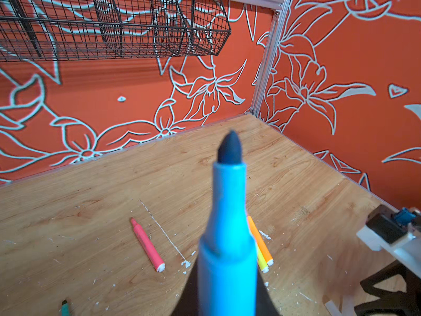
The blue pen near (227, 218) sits 2.0 inches from the camera.
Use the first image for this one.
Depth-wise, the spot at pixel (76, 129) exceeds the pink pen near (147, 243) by 4.9 inches.
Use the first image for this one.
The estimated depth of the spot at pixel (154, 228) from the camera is 15.2 inches.
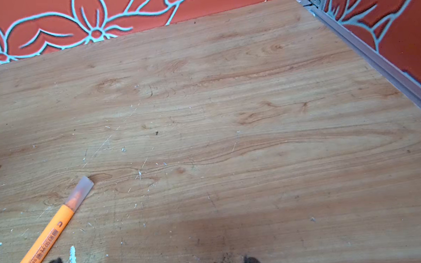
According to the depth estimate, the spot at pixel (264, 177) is 10.2 inches from the camera.
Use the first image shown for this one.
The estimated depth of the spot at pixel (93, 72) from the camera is 17.0 inches.
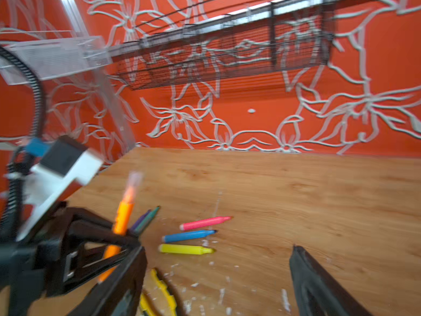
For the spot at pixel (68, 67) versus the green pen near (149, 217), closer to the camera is the green pen near (149, 217).
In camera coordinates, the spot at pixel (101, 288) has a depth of 2.8 inches.
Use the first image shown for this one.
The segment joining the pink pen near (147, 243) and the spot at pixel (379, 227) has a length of 14.4 inches.
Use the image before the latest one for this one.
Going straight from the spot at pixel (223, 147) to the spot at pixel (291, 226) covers 3.8 inches.
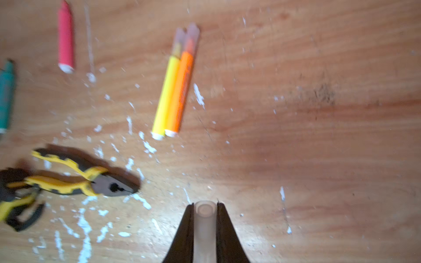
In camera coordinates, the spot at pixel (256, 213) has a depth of 6.2 inches.
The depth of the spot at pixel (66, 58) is 9.1 inches.
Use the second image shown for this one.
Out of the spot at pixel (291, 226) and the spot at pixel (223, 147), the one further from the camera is the spot at pixel (223, 147).
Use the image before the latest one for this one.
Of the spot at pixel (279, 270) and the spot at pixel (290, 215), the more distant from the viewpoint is the spot at pixel (290, 215).
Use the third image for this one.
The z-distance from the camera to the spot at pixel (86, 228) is 8.0 inches.
